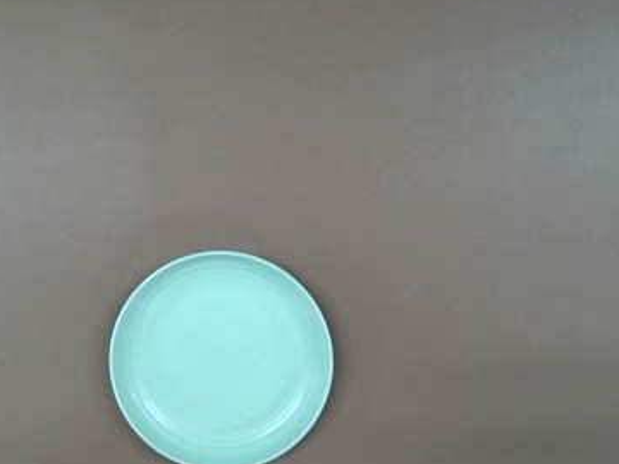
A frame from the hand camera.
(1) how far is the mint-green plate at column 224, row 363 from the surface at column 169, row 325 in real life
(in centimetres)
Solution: I get 6.1cm.
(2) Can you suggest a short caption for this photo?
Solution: A round mint-green plate on a plain brown surface.
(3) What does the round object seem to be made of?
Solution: It looks like glazed ceramic or smooth plastic.
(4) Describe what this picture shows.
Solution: The picture shows a single empty, pale green plate with a raised rim, seen from above on a bare brownish surface.
